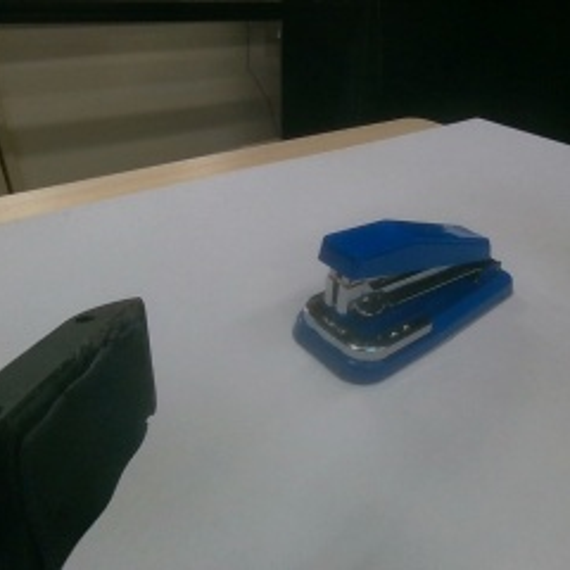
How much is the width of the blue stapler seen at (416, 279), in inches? 2.8
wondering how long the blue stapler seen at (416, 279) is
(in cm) 11.0
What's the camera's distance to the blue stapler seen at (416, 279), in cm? 26.7
